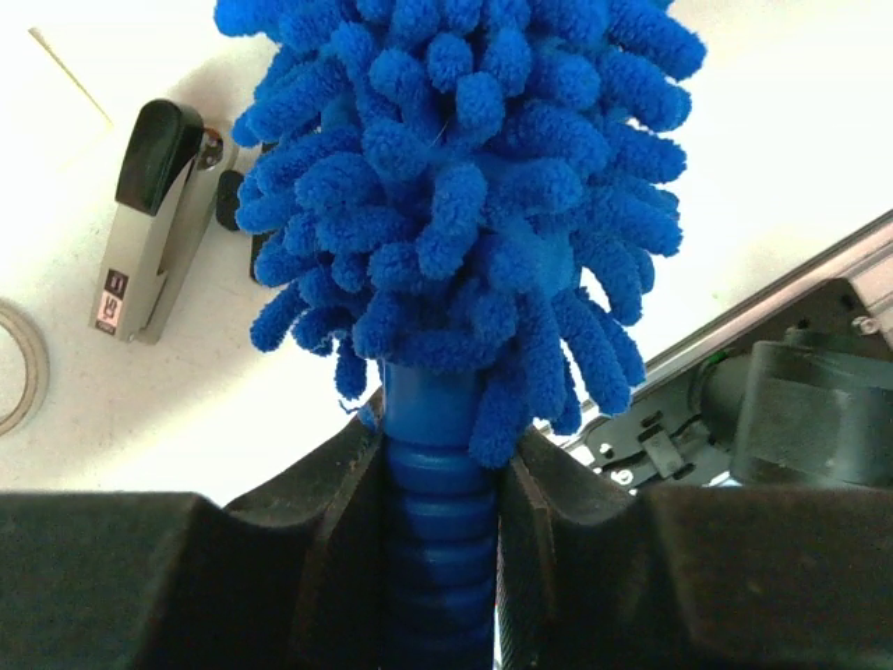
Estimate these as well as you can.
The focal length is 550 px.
Of the grey stapler and the ribbed blue handle, the one with the larger depth is the grey stapler.
The actual length of the grey stapler is close to 144 mm.
In reality, the grey stapler is 53 mm wide.
